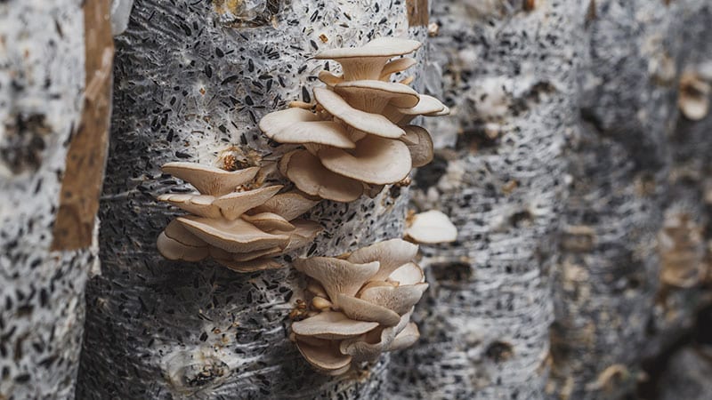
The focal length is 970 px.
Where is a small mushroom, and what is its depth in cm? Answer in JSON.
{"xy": [210, 177], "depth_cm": 77.9}
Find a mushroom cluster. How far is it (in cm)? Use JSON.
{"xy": [357, 124], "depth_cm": 75.9}
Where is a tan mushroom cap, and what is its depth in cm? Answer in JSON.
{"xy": [232, 234], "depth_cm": 76.9}
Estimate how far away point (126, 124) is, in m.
0.861
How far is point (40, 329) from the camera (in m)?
0.710
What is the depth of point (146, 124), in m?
0.860
